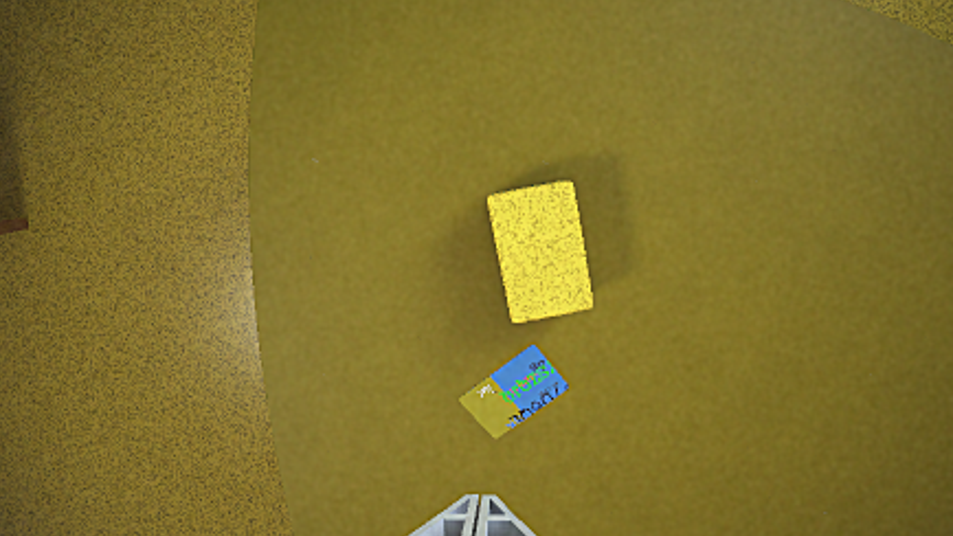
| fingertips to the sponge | right 2.8 centimetres; up 2.6 centimetres; forward 27.7 centimetres |
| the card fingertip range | 33.9 centimetres |
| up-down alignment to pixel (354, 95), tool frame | up 15.4 centimetres |
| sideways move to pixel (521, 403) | right 1.5 centimetres |
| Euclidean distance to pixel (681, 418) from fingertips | 39.7 centimetres |
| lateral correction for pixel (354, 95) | left 12.4 centimetres |
